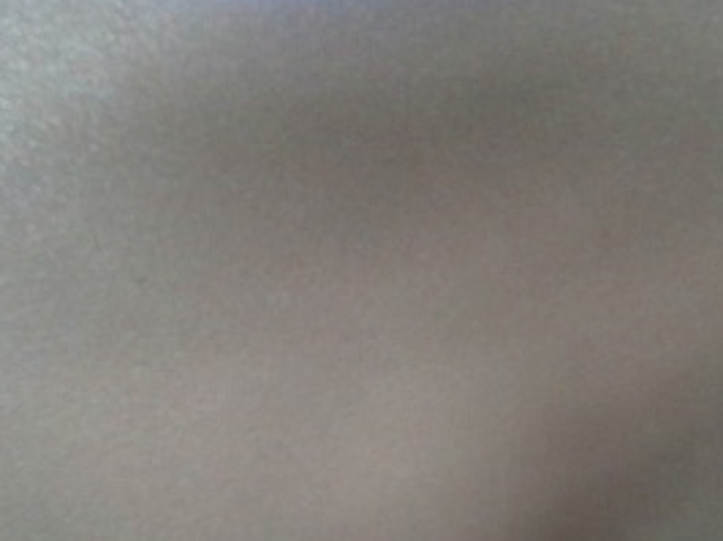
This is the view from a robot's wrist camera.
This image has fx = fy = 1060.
What depth does the camera see pixel (153, 265) at?
13.2 centimetres.
Where along the depth axis is pixel (634, 520), counting from the camera?
13.7 centimetres.
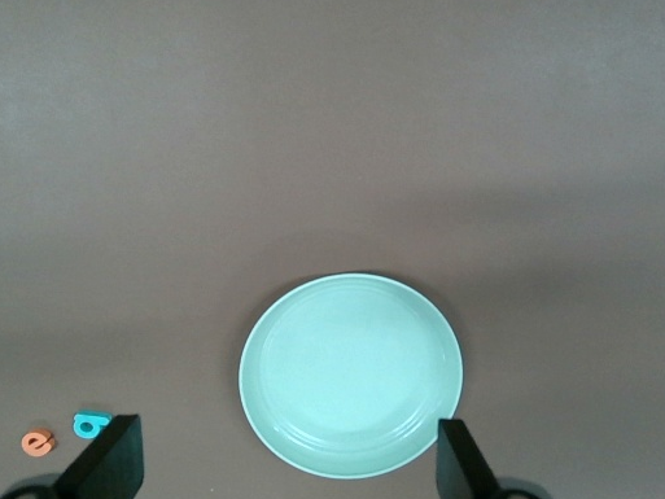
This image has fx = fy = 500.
What depth does the camera see pixel (192, 314) at?
44.8 centimetres.
Where along the depth axis is pixel (157, 359), counting from the camera?
45.7 centimetres.
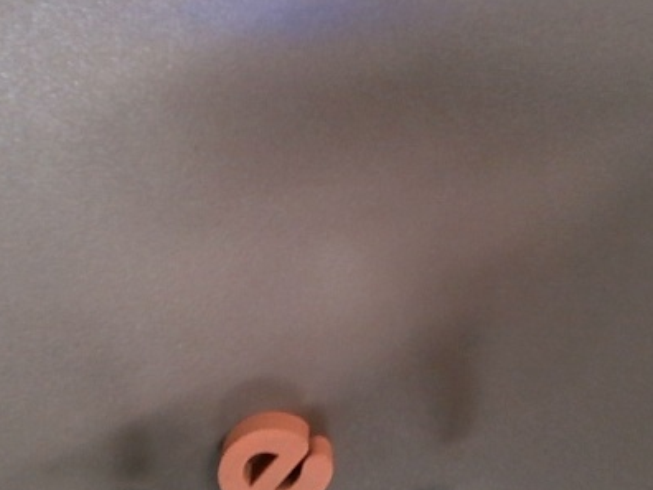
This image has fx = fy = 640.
What depth does the camera see pixel (348, 84) at?
13.1 centimetres.
Where along the depth axis is pixel (596, 182), counting from the camera?
13.8 centimetres.
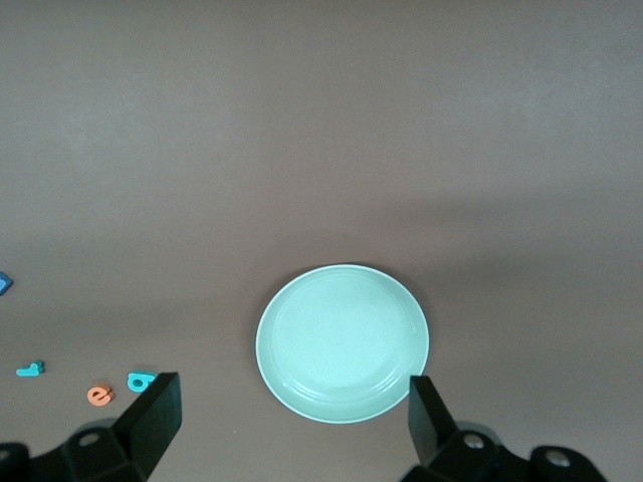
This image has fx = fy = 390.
What depth does the camera see pixel (216, 173) at?
41.9 centimetres.
Where along the depth axis is pixel (408, 366), counting from the camera?
46.1 centimetres.
